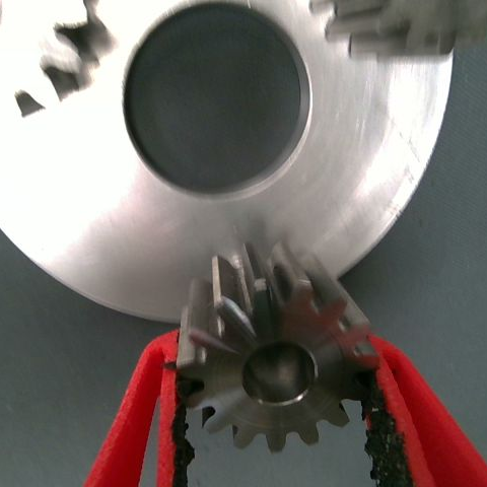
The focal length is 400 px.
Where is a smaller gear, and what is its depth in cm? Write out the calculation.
Location: (276, 349)
Endpoints: (180, 373), (366, 319)
Size in pixels = sqrt((366 - 180)**2 + (373 - 319)**2) = 194 px
Real size ~ 3.9 cm
Distance = focal length * real size / size in pixels = 400 * 3.9 / 194 = 8.0 cm
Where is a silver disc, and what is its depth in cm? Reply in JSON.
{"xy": [59, 175], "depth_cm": 10.8}
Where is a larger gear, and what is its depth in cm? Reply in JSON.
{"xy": [0, 66], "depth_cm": 7.2}
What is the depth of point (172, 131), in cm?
11.5
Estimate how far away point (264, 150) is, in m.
0.122
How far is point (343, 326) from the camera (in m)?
0.079
